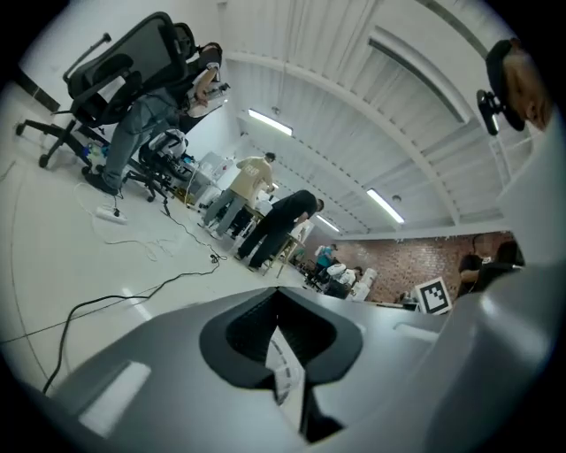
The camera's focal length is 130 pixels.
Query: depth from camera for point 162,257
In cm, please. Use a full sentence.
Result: The camera sees point 162,257 at a depth of 62.5 cm.
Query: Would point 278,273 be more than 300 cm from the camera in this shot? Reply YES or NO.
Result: NO
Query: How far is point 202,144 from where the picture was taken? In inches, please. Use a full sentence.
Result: Relative to the camera, point 202,144 sits at a depth of 115.6 in.
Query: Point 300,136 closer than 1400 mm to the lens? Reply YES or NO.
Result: NO
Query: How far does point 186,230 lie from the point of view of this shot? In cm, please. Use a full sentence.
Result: The camera sees point 186,230 at a depth of 129.6 cm.
